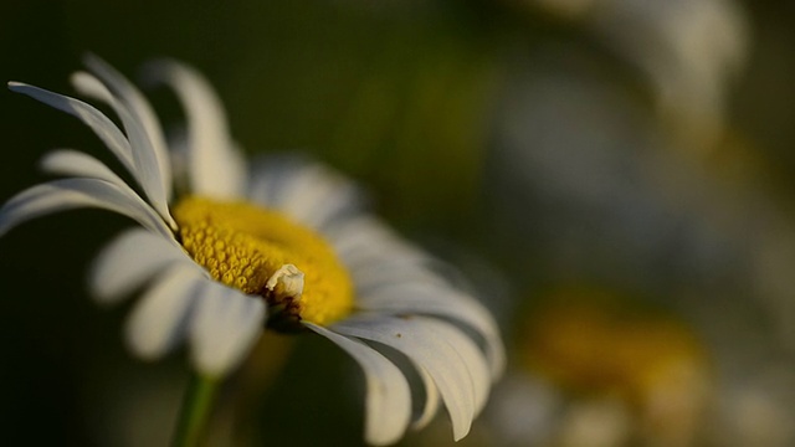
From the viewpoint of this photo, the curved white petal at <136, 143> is 123mm away.
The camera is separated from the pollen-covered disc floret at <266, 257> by 127mm.
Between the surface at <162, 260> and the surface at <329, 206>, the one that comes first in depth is the surface at <162, 260>.
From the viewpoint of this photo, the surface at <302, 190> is 161mm away.
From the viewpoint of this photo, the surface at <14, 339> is 173mm away.
